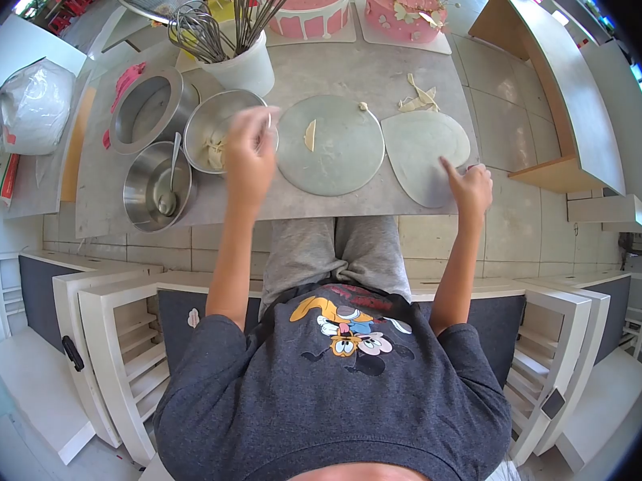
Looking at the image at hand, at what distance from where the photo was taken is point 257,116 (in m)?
0.253

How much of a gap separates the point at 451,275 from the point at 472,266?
0.123ft

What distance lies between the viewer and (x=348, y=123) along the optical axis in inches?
15.75

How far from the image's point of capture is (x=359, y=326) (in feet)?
0.981

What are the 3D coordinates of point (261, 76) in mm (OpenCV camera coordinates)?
(-98, -287, 350)

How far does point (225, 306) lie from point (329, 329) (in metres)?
0.152

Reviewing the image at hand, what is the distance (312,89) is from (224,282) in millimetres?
375

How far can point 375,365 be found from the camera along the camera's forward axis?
0.701 feet

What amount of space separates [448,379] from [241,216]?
289 mm

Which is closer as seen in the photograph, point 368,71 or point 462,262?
point 462,262

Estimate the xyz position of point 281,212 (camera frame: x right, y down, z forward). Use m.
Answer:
(-0.066, -0.047, 0.413)

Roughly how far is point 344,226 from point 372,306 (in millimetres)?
186

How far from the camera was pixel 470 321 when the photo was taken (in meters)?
0.600

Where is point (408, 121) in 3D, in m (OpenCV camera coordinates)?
(0.163, -0.219, 0.397)

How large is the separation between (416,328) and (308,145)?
1.105ft

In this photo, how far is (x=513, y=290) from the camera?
0.654 m

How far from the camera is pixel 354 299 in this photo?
1.257 feet

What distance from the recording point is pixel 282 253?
457 millimetres

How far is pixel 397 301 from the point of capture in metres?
0.382
